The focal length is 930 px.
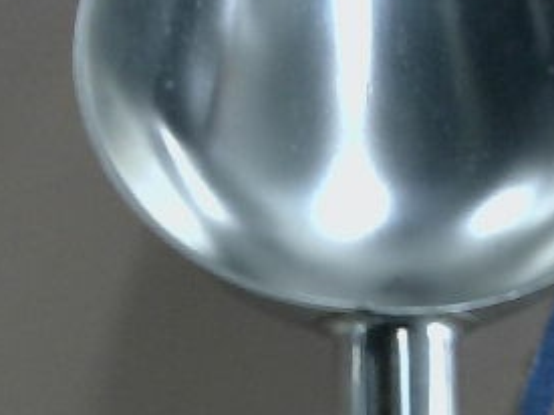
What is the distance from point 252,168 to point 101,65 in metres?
0.034

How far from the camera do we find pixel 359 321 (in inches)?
6.11

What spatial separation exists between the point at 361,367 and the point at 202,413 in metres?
0.155

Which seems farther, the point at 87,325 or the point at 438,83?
the point at 87,325

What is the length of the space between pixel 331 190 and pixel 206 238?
0.025 meters

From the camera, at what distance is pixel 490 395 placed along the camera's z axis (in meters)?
0.276

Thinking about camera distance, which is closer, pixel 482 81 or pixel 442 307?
pixel 442 307

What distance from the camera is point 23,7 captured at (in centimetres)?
34.4

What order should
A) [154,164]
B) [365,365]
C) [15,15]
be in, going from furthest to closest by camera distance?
1. [15,15]
2. [154,164]
3. [365,365]

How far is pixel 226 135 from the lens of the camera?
0.586ft

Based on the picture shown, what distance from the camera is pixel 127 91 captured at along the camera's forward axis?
0.584 feet

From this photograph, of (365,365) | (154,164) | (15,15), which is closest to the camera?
(365,365)

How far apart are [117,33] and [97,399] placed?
163 mm

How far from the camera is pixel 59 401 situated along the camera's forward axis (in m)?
0.311

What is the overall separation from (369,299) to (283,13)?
59mm

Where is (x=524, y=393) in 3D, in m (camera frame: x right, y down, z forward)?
(0.074, 0.056, 0.274)

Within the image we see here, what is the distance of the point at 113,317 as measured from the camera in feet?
1.024

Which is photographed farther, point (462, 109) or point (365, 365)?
point (462, 109)

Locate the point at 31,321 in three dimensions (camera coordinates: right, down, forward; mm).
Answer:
(-84, 39, 320)

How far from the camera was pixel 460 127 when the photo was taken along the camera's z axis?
0.177 metres

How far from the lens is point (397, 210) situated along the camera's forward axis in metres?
0.173

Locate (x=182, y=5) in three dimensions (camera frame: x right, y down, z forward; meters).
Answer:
(-0.018, -0.039, 0.184)
